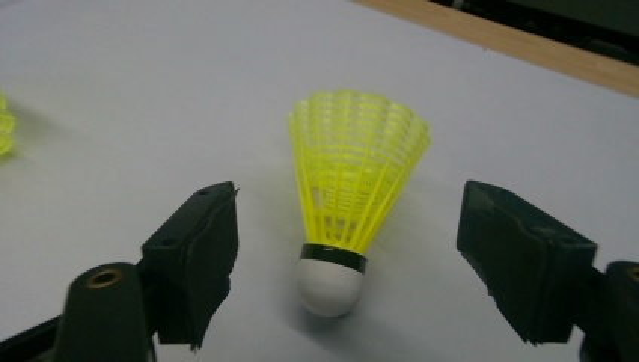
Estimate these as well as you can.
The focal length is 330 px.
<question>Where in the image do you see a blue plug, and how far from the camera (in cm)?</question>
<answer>The camera can't see the blue plug from here.</answer>
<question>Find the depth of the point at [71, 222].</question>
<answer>Depth: 15.1 cm.</answer>
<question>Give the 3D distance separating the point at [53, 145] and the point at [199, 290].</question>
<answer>It comes to 16.7 cm.</answer>
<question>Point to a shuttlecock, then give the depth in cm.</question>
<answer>[350, 204], 12.4 cm</answer>
